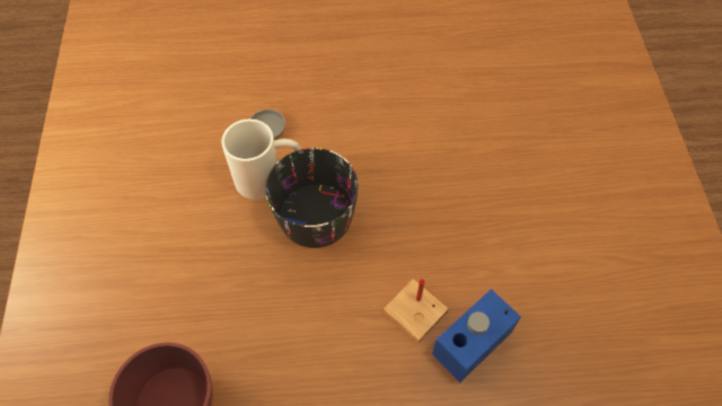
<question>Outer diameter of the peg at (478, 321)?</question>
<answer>25 millimetres.</answer>
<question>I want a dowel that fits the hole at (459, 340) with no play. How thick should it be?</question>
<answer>18 millimetres.</answer>
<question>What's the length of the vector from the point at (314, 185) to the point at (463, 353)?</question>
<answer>339 millimetres.</answer>
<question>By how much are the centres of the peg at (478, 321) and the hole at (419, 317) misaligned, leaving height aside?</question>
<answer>72 millimetres.</answer>
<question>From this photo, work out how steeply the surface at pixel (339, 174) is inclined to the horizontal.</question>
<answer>83°.</answer>
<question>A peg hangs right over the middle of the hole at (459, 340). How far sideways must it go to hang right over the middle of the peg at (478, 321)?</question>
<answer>30 millimetres.</answer>
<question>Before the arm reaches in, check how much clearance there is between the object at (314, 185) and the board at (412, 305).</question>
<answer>115 millimetres.</answer>
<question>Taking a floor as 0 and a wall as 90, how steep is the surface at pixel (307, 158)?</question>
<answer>85°.</answer>
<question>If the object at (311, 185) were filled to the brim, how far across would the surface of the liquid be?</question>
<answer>121 millimetres.</answer>
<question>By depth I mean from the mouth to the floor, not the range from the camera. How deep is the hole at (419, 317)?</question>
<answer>4 millimetres.</answer>
